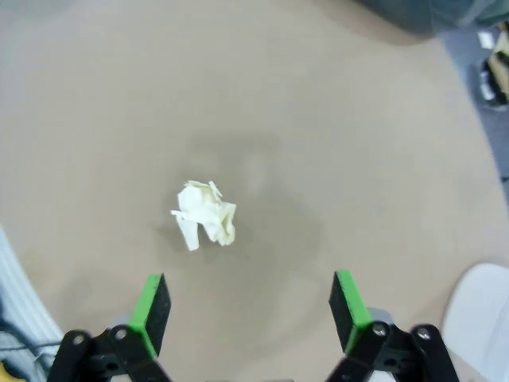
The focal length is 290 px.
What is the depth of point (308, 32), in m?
0.27
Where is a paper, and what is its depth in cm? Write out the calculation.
Position in the image: (202, 207)
Edge pixels: (173, 215), (233, 215)
Apparent span = 233 - 173 = 60 px
True span: about 5.0 cm
Depth = focal length * true span / apparent span = 290 * 5.0 / 60 = 24.2 cm
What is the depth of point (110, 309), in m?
0.27
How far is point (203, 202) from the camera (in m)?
0.24
